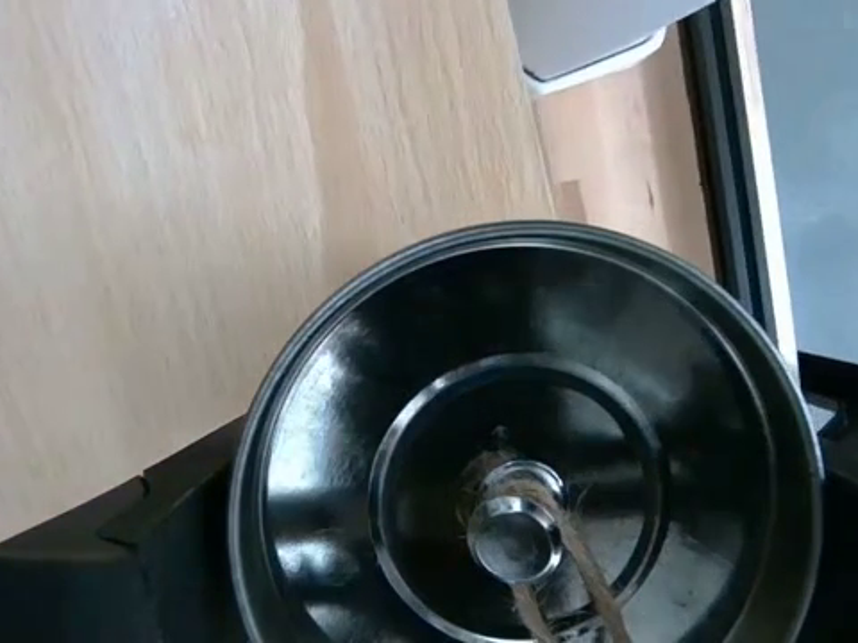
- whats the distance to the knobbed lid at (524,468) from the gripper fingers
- 1.4 in
